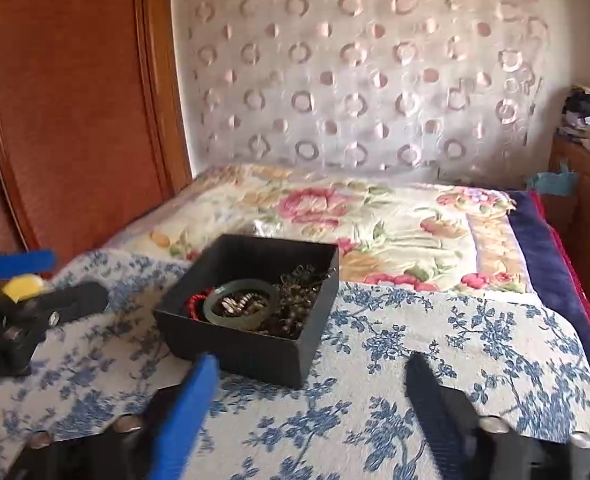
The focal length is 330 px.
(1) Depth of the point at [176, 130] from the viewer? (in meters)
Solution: 2.17 meters
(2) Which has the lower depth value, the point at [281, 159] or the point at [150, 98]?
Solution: The point at [150, 98]
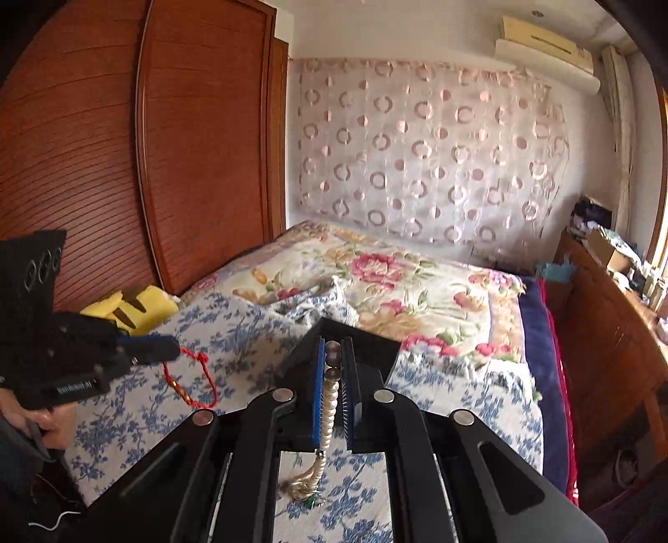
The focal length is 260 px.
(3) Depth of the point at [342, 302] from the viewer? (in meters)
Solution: 0.97 meters
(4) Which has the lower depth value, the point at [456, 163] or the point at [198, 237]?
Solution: The point at [198, 237]
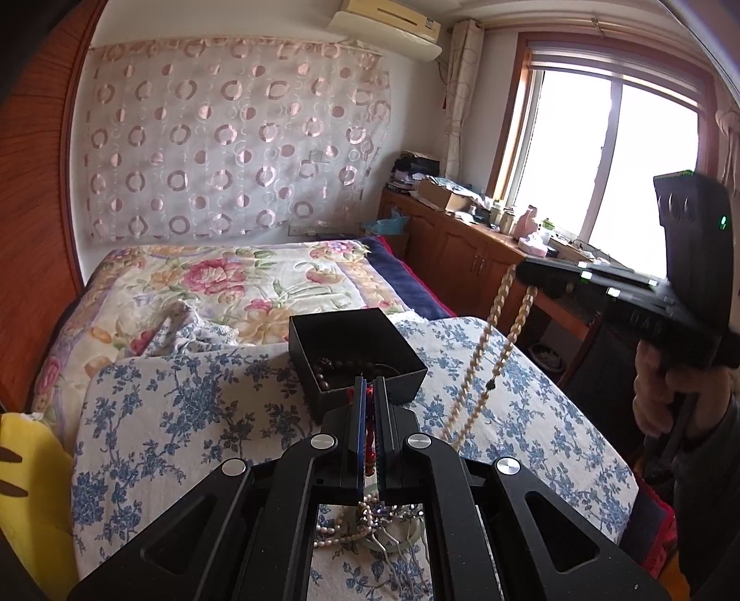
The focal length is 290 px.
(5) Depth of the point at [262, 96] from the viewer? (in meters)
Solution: 1.37 meters
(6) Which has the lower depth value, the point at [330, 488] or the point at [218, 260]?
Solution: The point at [330, 488]
